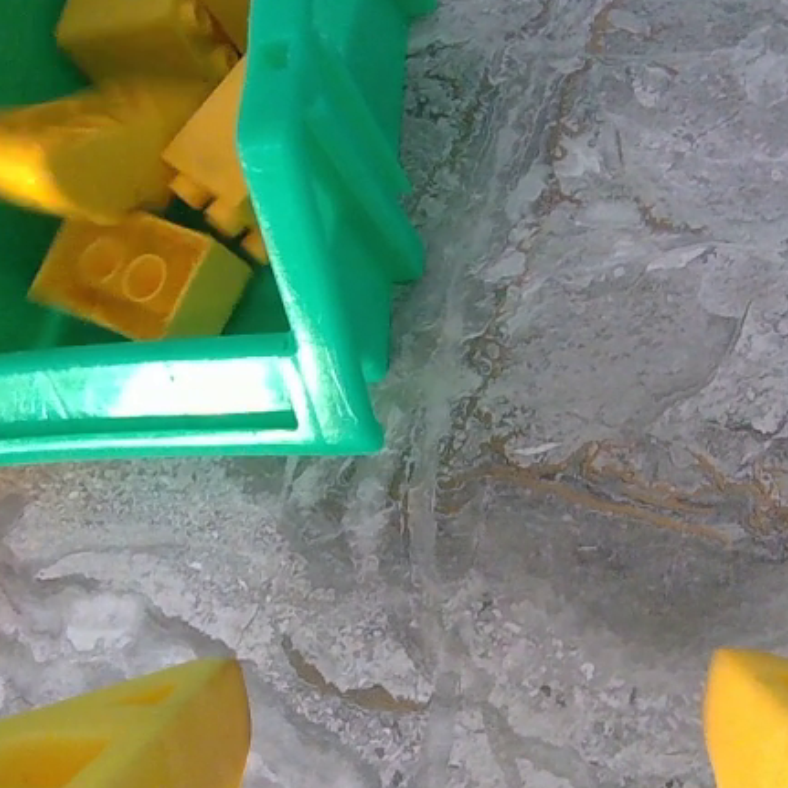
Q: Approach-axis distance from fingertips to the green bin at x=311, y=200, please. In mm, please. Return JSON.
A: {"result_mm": 59}
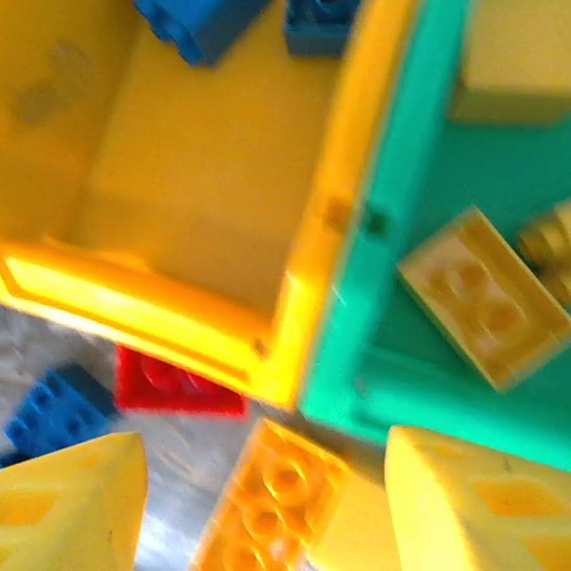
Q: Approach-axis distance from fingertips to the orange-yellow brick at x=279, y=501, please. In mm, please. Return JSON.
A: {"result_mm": 48}
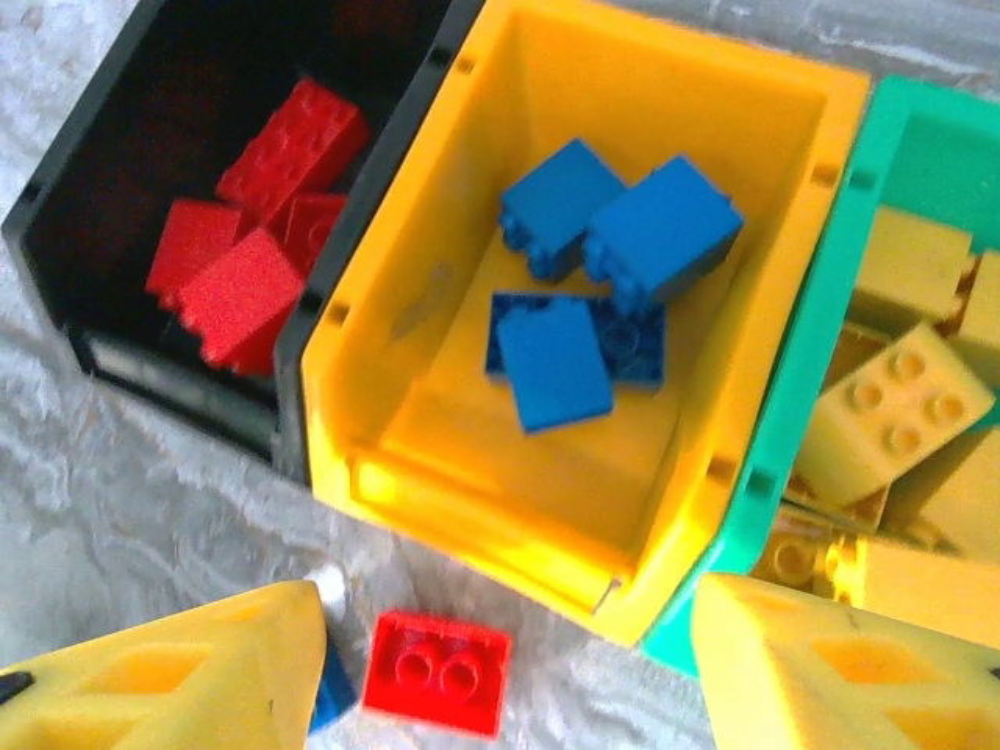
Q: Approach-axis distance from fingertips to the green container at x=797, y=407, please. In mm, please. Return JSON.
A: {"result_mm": 67}
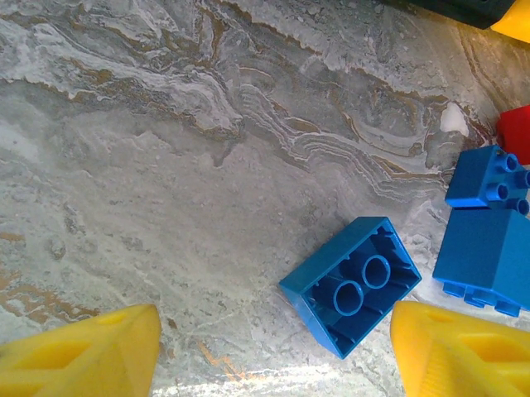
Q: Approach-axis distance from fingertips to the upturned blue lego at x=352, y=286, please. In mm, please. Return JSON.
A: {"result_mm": 31}
